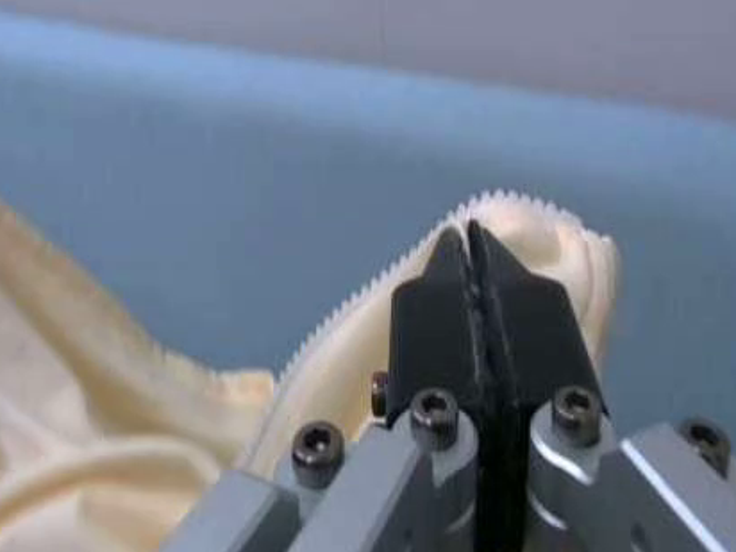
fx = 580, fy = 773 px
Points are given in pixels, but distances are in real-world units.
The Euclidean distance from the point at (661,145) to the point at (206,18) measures 65.1 centimeters.
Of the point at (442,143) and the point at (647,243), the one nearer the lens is the point at (647,243).
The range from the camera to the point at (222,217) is 74.9 centimeters.
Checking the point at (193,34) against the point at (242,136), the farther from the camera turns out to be the point at (193,34).
